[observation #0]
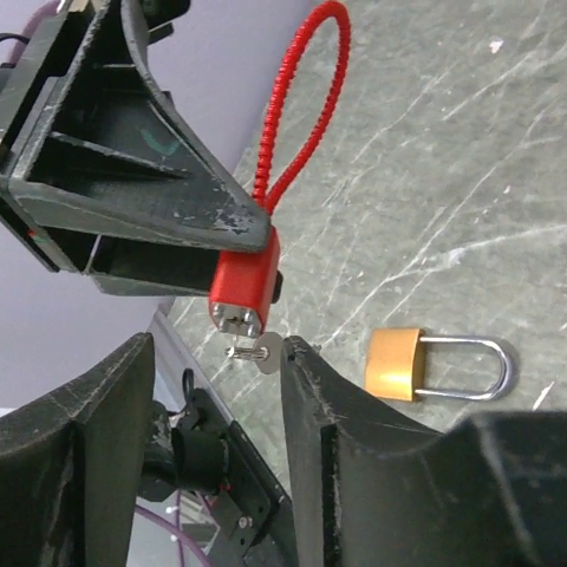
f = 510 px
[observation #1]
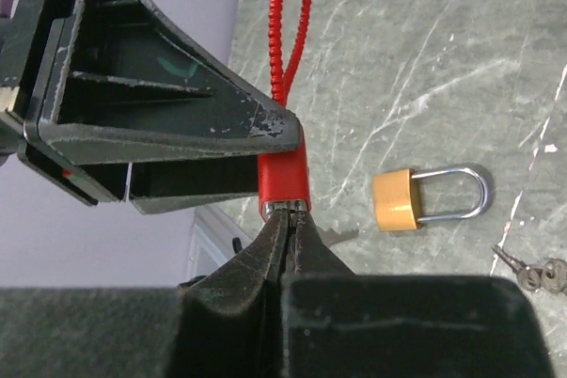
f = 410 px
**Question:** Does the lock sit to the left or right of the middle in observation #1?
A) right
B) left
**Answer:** A) right

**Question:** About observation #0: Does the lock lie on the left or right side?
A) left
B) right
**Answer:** B) right

